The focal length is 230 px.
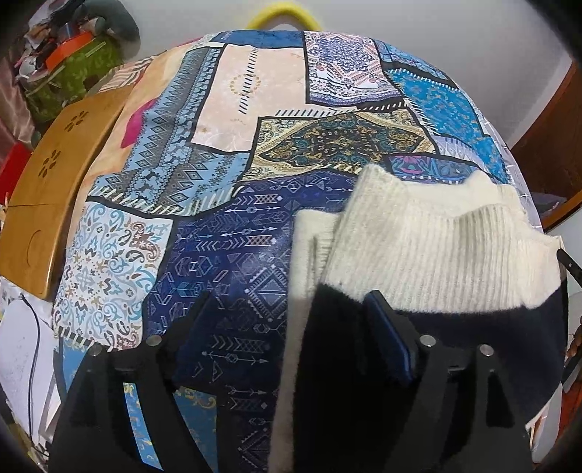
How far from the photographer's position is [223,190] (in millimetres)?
196

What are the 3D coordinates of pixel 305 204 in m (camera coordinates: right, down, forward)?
(0.011, -0.023, 0.163)

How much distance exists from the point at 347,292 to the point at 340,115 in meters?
0.290

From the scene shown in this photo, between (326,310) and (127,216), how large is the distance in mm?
206

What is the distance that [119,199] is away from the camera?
7.31 inches

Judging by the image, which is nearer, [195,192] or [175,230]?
[175,230]

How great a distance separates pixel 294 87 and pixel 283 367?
1.268 feet

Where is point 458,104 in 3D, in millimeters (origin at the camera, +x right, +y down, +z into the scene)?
(376, -295, 338)

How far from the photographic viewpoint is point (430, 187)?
0.151m

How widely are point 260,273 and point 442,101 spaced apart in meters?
0.511

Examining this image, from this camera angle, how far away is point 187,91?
292 mm

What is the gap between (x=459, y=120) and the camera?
333 mm

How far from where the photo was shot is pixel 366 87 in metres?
0.338

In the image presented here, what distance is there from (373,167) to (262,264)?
0.089m

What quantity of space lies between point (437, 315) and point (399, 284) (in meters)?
0.031

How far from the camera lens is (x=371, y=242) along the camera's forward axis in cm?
10.7

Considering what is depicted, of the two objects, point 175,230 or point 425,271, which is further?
point 175,230

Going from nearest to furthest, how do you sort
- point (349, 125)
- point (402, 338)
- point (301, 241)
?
point (402, 338)
point (301, 241)
point (349, 125)

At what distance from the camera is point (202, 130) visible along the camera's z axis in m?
0.276

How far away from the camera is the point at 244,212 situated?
172 millimetres

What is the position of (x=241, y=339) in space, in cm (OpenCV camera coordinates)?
(-3.0, 6.2, 12.4)

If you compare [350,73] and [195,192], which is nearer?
[195,192]

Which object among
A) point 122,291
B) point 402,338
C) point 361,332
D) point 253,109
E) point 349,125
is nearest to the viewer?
point 402,338
